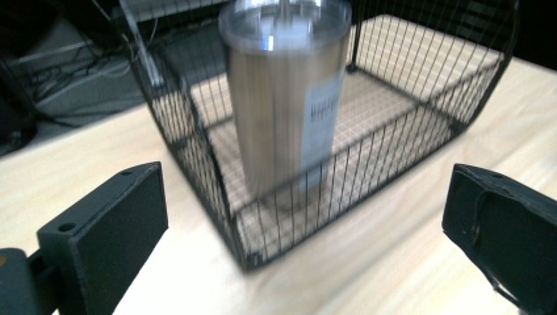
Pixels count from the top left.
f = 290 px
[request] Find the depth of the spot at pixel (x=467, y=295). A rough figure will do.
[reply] 23 cm
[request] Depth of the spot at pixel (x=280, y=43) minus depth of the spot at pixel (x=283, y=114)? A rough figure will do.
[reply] -3 cm
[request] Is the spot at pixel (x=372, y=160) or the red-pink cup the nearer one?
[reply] This image doesn't seem to have a red-pink cup in it.
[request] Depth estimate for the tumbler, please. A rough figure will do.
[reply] 19 cm
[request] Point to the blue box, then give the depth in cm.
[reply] There isn't a blue box in this view.
